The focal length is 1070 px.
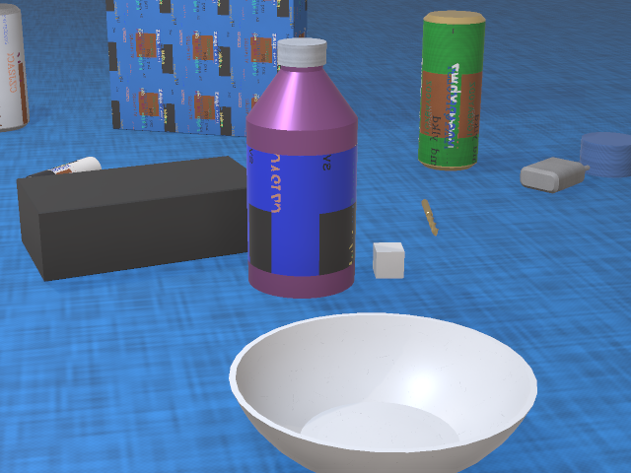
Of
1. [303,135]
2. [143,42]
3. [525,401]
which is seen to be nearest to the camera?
[525,401]

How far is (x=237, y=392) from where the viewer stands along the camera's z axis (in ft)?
1.54

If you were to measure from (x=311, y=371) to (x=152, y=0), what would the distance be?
0.60 meters

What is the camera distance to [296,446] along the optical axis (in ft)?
1.44

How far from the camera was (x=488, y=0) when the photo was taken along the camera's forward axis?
2110 mm

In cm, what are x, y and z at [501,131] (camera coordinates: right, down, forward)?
(18.8, -10.6, 109.0)

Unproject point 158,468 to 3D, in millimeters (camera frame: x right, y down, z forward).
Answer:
(-71, 105, 482)

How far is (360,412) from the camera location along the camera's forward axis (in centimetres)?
52.5

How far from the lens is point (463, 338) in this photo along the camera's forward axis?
53.4 cm

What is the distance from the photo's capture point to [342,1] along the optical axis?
6.866 feet

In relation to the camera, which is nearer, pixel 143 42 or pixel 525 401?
pixel 525 401

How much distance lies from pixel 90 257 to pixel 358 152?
0.37 meters

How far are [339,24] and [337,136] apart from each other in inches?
47.05

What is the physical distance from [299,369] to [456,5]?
1.61 meters

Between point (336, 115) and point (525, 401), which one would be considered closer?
point (525, 401)

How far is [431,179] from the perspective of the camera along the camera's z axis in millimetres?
924

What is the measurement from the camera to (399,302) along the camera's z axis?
0.67 metres

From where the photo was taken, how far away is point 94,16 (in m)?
1.89

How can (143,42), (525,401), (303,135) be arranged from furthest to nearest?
(143,42)
(303,135)
(525,401)

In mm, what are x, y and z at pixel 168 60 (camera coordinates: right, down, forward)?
(-145, -174, 1055)

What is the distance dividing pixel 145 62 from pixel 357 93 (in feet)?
0.99

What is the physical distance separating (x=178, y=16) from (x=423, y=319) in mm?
585
